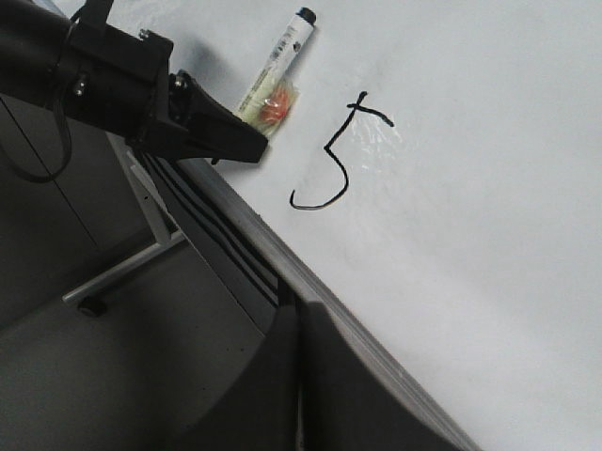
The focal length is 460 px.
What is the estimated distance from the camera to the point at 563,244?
0.23m

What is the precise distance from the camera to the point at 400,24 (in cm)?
29.4

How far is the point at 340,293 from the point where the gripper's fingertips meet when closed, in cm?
19.8

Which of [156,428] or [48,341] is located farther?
[48,341]

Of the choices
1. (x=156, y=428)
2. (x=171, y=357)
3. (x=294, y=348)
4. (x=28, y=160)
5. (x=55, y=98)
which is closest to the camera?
(x=294, y=348)

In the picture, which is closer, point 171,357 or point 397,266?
point 397,266

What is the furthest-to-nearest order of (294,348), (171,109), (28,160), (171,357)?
(171,357)
(28,160)
(171,109)
(294,348)

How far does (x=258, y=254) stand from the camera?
39.3cm

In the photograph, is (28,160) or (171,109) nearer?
(171,109)

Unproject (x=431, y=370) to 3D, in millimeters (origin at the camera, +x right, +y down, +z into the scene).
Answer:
(75, 91, 273)

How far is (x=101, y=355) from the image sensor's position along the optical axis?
1278 mm

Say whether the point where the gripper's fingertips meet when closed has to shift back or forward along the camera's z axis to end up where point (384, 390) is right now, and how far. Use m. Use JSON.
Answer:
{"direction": "back", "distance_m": 0.041}

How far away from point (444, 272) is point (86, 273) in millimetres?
1289

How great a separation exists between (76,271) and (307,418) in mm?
1386

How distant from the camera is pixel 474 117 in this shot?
0.26 meters

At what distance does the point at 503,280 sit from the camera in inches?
9.84

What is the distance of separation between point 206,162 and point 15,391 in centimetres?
118.3

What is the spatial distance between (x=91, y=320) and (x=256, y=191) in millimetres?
1179

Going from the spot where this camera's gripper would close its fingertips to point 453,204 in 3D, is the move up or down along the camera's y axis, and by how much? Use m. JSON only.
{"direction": "up", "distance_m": 0.038}

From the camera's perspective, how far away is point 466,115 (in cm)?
26.6

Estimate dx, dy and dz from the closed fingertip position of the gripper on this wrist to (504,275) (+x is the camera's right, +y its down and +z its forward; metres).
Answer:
(0.107, 0.001, 0.133)

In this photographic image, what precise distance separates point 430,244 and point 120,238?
1.19 metres

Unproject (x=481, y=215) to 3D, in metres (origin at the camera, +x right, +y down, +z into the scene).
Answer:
(0.099, 0.000, 0.259)

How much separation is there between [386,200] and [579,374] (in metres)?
0.14

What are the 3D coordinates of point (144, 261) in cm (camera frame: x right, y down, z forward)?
(-47.7, 13.7, 137.5)

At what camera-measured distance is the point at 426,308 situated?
0.28m

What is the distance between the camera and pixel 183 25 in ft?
1.41
